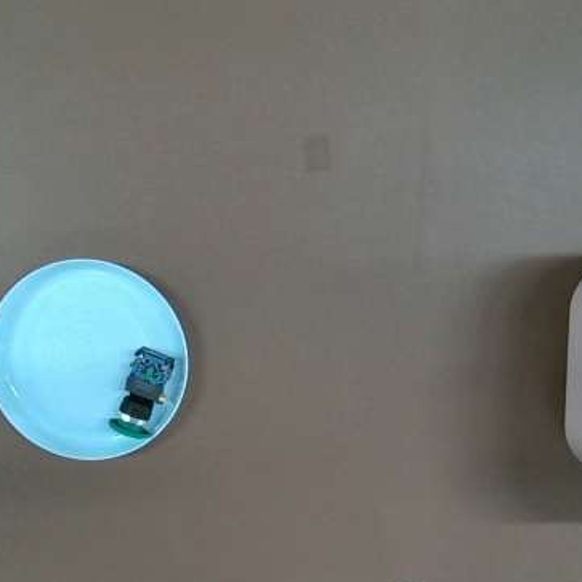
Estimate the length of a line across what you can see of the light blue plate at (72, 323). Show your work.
Physical span ≈ 18.2 cm
Opposite edges: (87, 260), (87, 459)
Span in the image = 459 - 260 = 199 px
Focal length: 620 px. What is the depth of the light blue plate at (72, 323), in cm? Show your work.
Depth = focal length × physical span / span in the image = 620 × 18.2 / 199 = 56.7 cm
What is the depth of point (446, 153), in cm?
54.3
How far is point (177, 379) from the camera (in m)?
0.566
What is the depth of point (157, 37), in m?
0.530
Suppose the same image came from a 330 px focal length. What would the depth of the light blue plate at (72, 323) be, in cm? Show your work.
Depth = focal length × physical span / span in the image = 330 × 18.2 / 199 = 30.2 cm
